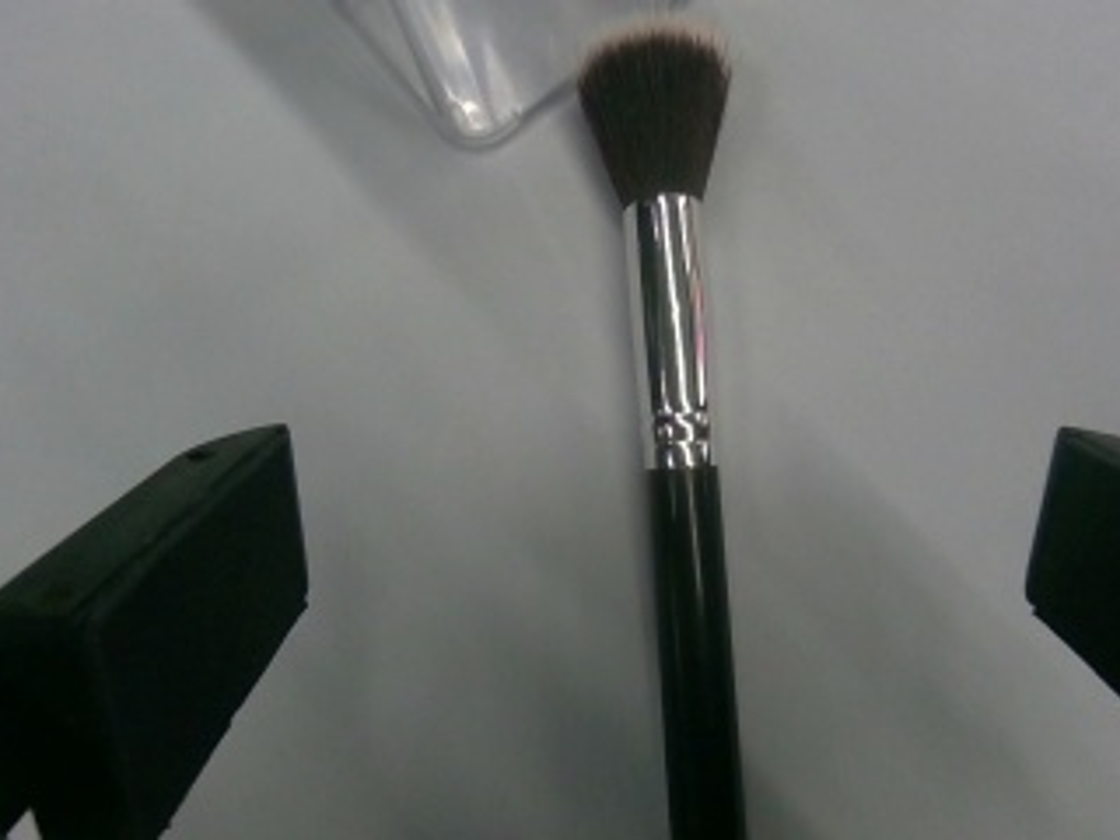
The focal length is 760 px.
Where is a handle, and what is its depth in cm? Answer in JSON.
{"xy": [698, 673], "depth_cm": 12.1}
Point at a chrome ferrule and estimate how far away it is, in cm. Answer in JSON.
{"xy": [659, 218], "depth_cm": 13.3}
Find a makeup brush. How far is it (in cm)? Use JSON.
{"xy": [656, 71], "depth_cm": 13.4}
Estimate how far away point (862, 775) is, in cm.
12.4
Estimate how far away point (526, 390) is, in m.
0.137
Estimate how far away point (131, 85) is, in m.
0.150
